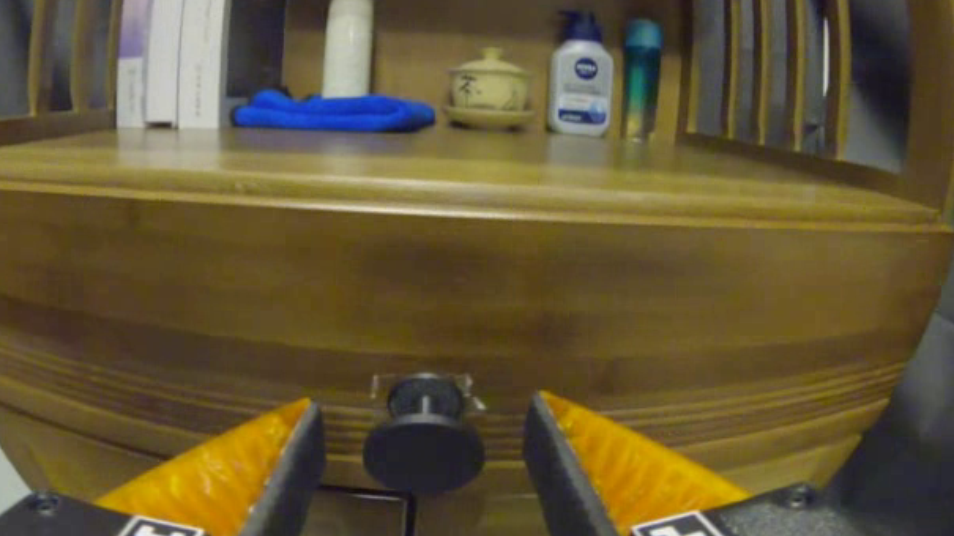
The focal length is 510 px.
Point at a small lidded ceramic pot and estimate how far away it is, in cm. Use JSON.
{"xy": [489, 87], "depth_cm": 44.7}
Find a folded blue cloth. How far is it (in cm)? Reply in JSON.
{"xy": [333, 112], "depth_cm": 39.1}
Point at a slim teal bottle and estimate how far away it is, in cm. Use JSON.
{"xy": [642, 71], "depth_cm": 49.4}
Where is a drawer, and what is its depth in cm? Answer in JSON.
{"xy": [428, 308], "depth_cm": 15.2}
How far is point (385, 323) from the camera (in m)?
0.154
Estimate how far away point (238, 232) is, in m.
0.153
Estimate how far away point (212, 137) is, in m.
0.288
